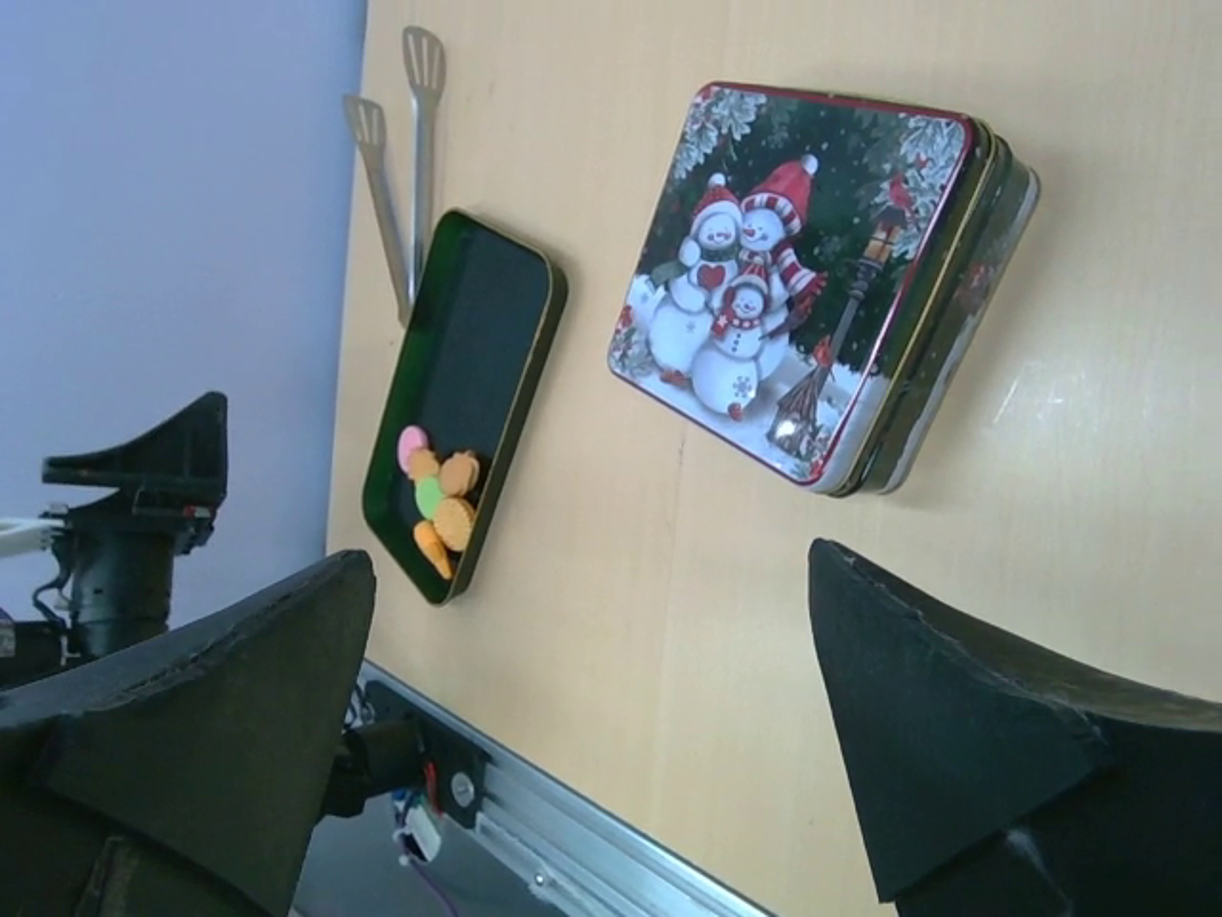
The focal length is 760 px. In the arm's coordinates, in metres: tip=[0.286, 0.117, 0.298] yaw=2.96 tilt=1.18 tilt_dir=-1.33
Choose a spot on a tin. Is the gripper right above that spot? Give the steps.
Tin: at (833, 237)
Going straight down, the gripper lands at: (1037, 556)
Error right in the image ≈ -0.050 m
Error up in the image ≈ 0.142 m
Image right, in the arm's axes = (cos(yaw), sin(yaw)) = (cos(2.96), sin(2.96)) = (-0.984, 0.181)
Image up, in the arm's axes = (-sin(yaw), cos(yaw)) = (-0.181, -0.984)
Move = error right × image right + error up × image up = -0.050 × (-0.984, 0.181) + 0.142 × (-0.181, -0.984) = (0.023, -0.149) m
Goal = tip + move = (0.286, 0.117) + (0.023, -0.149) = (0.309, -0.032) m
Distance to move = √(0.023² + (-0.149)²) = 0.151 m
Lined up (within 0.02 m)? 0.151 ≥ 0.02, so no
